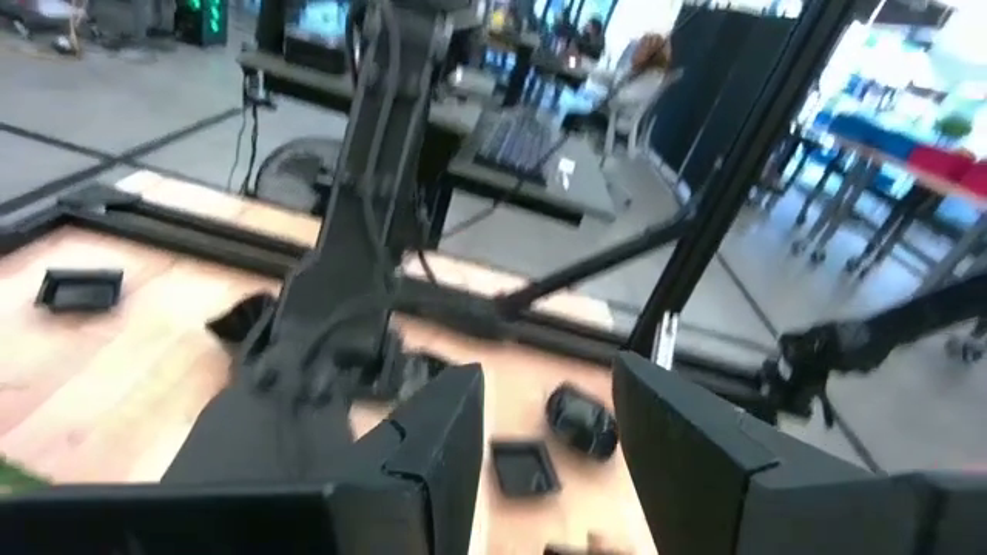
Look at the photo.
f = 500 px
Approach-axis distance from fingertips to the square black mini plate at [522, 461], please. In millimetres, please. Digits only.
296

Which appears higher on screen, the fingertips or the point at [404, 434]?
the fingertips

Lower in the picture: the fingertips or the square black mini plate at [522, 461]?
the square black mini plate at [522, 461]

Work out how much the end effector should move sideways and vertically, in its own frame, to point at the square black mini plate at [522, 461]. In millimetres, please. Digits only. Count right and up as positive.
12, -271

